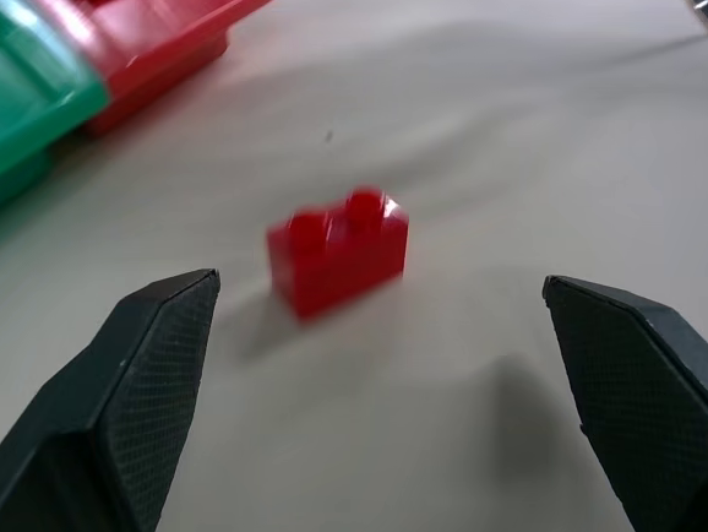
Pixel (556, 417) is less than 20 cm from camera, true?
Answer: Yes.
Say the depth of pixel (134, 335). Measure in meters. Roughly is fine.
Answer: 0.07 m.
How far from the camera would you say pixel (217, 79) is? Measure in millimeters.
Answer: 235 mm.
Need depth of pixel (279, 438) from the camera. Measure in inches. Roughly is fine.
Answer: 4 in.
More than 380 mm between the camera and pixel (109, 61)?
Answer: No.
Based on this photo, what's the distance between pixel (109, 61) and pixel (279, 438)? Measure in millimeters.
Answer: 144 mm.
